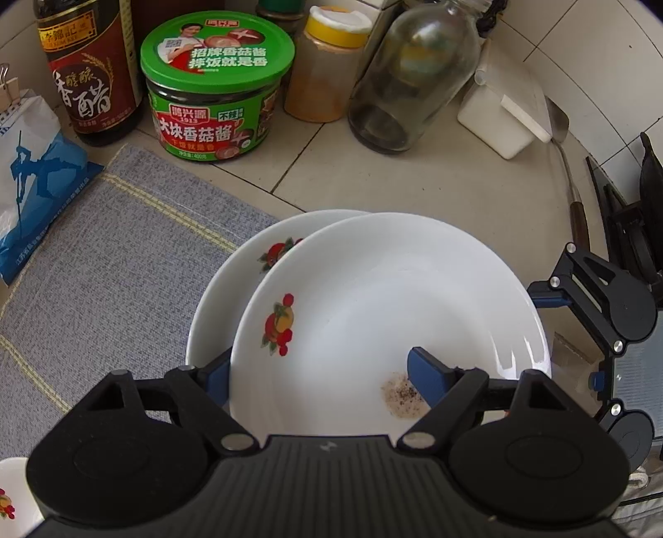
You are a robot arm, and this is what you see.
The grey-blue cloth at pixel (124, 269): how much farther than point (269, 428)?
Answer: Approximately 36 millimetres
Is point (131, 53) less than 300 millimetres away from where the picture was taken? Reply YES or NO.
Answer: YES
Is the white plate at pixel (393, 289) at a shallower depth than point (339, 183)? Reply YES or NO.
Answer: YES
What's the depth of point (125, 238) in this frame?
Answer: Approximately 167 millimetres
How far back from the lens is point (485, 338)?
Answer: Approximately 169 millimetres
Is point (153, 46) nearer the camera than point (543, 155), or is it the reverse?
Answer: Point (153, 46)
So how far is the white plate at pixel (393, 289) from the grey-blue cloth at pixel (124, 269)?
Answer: Approximately 163 millimetres
